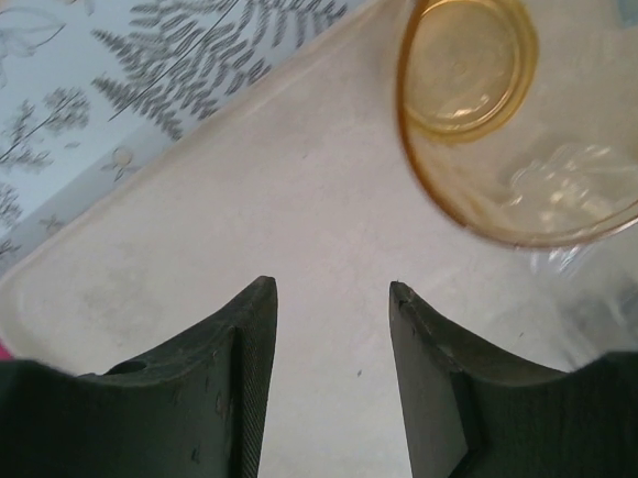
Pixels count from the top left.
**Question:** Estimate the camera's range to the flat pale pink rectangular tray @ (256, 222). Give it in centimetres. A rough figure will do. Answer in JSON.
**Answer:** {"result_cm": 20}

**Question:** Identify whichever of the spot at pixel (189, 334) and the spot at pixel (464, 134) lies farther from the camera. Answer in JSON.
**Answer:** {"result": "spot at pixel (464, 134)"}

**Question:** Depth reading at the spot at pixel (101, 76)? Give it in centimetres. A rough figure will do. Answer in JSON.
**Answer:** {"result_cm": 18}

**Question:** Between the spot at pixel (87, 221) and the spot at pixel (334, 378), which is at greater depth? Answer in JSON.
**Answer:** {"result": "spot at pixel (334, 378)"}

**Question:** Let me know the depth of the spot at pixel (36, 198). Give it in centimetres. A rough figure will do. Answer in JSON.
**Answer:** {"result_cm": 20}

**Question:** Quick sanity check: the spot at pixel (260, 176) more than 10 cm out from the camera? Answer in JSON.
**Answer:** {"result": true}

